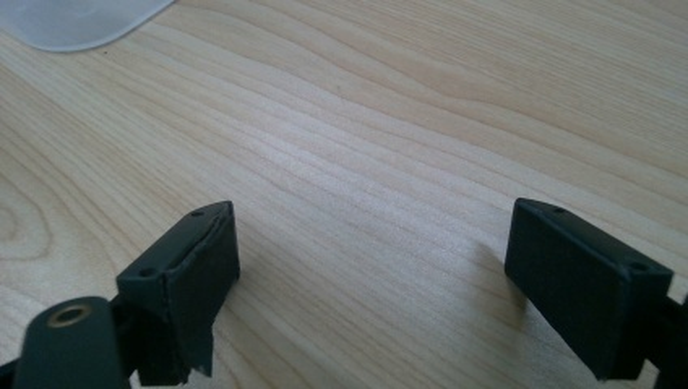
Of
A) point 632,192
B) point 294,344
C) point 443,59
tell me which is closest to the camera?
point 294,344

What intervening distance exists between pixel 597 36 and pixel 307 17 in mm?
131

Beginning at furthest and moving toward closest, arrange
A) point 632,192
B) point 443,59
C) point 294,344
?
1. point 443,59
2. point 632,192
3. point 294,344

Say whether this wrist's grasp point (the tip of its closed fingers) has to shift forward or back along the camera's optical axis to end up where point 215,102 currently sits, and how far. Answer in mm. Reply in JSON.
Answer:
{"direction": "forward", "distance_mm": 25}

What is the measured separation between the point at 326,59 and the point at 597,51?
0.118 meters

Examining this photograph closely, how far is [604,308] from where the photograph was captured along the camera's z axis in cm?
6.2

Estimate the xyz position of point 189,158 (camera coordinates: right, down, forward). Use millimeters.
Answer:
(-55, -13, 125)

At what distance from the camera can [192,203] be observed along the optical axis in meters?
0.116

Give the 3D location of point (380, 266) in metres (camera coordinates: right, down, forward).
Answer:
(0.011, 0.022, 0.106)

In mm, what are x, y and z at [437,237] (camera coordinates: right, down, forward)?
(29, 14, 111)

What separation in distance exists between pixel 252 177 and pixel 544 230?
0.088 m

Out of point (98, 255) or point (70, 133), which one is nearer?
point (98, 255)

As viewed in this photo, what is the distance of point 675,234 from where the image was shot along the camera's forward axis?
11.2 cm

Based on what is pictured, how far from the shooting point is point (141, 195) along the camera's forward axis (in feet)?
0.386

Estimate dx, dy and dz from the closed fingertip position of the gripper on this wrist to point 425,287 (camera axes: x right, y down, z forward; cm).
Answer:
(1.5, 2.1, -0.9)

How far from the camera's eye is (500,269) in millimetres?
106

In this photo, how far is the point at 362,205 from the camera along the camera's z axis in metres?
0.116

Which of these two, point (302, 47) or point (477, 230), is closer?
point (477, 230)

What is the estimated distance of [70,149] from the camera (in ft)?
0.415

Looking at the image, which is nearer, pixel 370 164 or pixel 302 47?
pixel 370 164

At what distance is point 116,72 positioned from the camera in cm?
14.6

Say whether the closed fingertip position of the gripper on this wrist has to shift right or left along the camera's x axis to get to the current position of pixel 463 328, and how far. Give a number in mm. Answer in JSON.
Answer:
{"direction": "right", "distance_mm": 25}

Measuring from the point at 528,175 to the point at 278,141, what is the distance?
0.089 meters

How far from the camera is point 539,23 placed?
0.161m

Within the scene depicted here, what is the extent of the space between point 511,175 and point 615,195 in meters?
0.035

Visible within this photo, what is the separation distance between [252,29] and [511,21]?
11.9cm

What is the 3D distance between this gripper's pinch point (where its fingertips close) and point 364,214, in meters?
0.003
